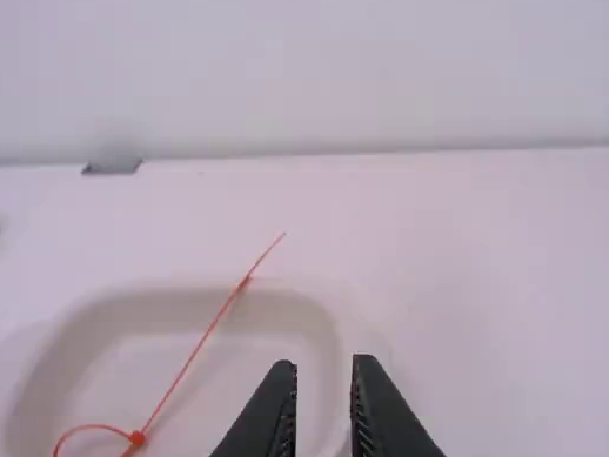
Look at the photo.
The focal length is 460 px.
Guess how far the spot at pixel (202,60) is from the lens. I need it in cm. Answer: 51.7
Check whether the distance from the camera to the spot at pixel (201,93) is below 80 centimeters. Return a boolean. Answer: True
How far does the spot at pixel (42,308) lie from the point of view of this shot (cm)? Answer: 37.1
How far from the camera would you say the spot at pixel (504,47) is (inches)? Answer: 19.8
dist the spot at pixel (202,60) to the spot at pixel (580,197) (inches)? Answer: 17.1
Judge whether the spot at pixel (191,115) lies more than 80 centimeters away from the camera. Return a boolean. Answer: False
